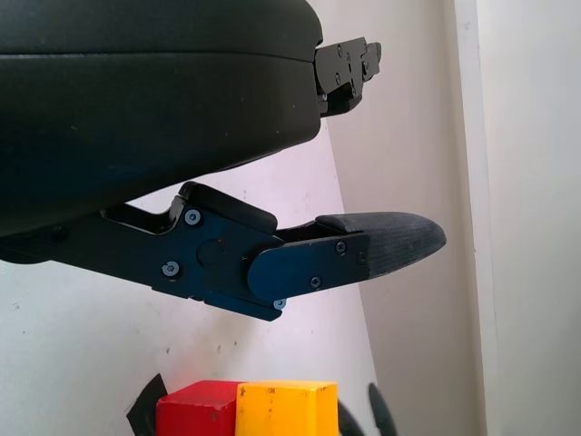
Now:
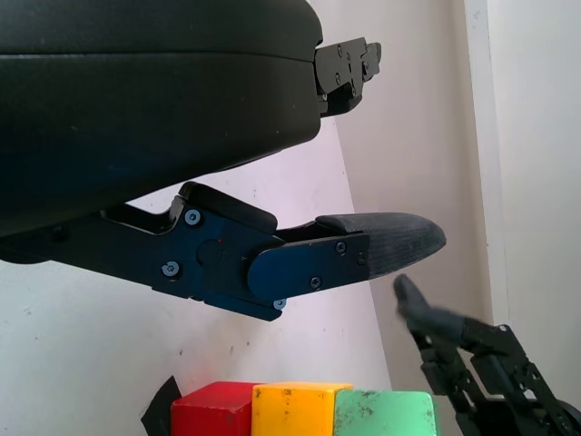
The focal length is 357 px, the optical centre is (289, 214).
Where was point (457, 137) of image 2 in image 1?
[446, 144]
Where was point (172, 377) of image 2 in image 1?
[158, 374]
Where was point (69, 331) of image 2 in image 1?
[57, 328]
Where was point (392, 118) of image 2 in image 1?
[384, 123]
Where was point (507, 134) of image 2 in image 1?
[495, 142]
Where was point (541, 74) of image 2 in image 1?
[529, 85]
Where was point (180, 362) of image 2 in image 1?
[167, 361]
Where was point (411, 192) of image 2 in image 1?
[401, 196]
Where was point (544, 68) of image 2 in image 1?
[531, 79]
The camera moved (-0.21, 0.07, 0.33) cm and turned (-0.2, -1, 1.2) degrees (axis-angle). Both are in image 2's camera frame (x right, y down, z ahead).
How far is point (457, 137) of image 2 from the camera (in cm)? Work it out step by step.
Same point in image 1: (446, 144)
Lens distortion: small
With the camera's turn undone = (446, 144) rotated by (0.2, 1, -1.2) degrees = (452, 139)
Shift in x = 452 − 457 = -5 px, too small to triangulate
Depth ≈ 31.8 cm
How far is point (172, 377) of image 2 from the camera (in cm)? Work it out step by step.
Same point in image 1: (158, 374)
Lens distortion: small
With the camera's turn undone = (158, 374) rotated by (0.2, 1, -1.2) degrees = (169, 374)
Shift in x = 169 − 172 = -3 px, too small to triangulate
Depth ≈ 13.3 cm
